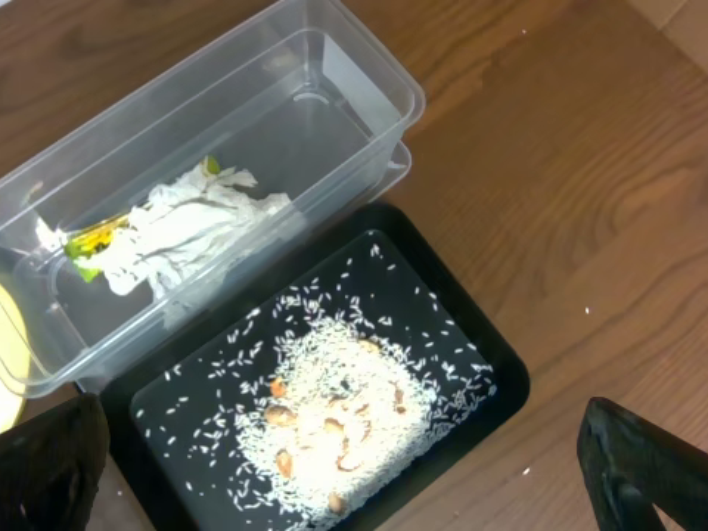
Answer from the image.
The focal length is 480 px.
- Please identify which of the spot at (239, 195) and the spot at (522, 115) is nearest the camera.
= spot at (239, 195)
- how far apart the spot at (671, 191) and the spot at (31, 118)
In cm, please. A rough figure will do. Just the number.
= 59
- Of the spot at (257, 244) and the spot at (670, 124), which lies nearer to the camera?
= spot at (257, 244)
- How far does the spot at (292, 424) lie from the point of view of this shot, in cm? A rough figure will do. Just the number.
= 37
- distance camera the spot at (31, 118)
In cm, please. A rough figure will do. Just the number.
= 42
